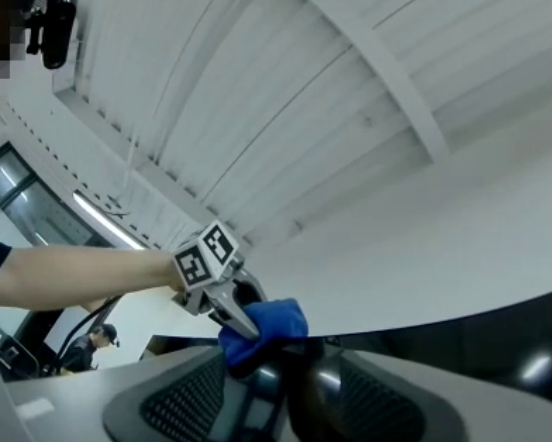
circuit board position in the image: Not in view.
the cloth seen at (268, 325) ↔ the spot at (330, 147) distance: 1.22 m.
